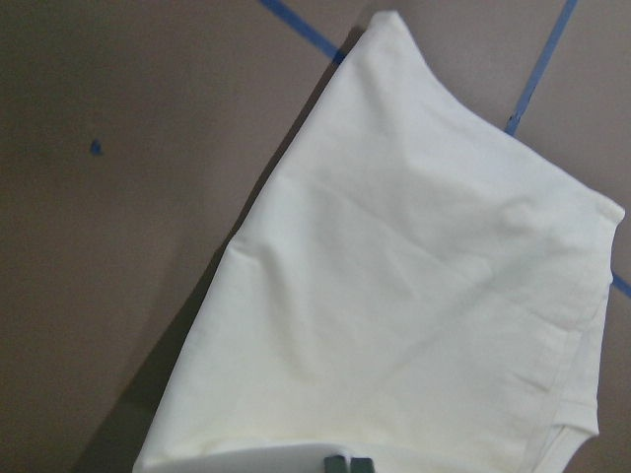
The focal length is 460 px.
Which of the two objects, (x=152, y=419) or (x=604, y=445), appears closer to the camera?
(x=152, y=419)

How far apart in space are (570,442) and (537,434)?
3.8 centimetres

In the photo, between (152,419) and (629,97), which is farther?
(629,97)

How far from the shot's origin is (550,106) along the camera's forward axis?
396 millimetres

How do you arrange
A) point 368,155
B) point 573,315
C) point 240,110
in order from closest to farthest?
1. point 240,110
2. point 368,155
3. point 573,315

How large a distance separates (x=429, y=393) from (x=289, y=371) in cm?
11.3

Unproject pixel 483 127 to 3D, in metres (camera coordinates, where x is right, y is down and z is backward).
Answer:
(0.134, -0.089, -0.368)

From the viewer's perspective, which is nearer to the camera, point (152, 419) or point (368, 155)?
point (152, 419)

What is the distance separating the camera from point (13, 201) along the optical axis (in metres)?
0.266

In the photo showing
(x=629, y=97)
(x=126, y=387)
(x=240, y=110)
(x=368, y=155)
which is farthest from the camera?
(x=629, y=97)

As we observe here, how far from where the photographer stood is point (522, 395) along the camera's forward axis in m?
0.373

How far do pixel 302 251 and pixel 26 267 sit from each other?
0.167 m

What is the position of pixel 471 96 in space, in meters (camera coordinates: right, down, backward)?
(0.125, -0.115, -0.369)

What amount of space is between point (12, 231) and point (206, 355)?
13.4 centimetres

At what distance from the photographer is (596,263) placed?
39.3 centimetres

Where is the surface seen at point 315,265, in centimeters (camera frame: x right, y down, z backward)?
(-0.1, 1.8, -31.7)

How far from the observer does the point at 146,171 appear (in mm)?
289

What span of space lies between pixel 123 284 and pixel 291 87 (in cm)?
17.2

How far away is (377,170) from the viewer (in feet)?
1.088

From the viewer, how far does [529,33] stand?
0.392 metres

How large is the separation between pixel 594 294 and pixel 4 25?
1.561 ft

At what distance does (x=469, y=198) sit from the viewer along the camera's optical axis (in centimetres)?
35.1

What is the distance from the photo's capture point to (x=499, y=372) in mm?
366
